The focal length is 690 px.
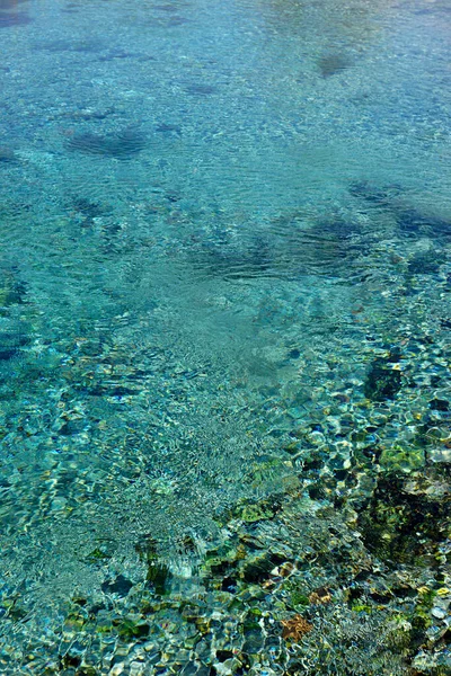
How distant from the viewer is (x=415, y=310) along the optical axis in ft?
17.8

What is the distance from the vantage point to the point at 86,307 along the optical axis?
5.51 meters

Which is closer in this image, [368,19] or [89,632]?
[89,632]

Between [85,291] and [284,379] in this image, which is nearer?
[284,379]

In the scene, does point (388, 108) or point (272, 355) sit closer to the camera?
point (272, 355)

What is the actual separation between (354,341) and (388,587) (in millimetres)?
2120

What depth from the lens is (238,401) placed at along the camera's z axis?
4.61 meters

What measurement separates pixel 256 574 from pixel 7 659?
1.22 m

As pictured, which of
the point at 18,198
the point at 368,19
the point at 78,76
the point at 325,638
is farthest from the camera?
the point at 368,19

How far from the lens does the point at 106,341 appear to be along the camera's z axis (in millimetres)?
5133

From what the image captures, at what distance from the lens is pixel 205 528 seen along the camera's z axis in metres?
3.74

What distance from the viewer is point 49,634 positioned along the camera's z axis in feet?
10.5

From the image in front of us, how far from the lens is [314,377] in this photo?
4.80m

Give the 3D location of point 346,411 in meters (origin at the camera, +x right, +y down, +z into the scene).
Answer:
(0.79, 0.48, 4.50)

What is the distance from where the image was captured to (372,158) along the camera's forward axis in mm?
7648

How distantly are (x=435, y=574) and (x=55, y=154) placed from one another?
6.18m

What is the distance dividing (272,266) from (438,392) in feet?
6.36

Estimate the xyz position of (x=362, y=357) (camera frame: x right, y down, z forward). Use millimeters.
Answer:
(988, 142, 4977)

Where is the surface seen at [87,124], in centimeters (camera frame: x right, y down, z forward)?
(-171, -264, 854)

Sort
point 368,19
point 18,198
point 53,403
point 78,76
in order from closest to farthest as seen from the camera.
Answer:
point 53,403 → point 18,198 → point 78,76 → point 368,19

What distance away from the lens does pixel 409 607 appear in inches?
129

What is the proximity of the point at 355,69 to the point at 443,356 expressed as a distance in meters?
6.70

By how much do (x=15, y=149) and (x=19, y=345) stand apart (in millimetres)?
3674
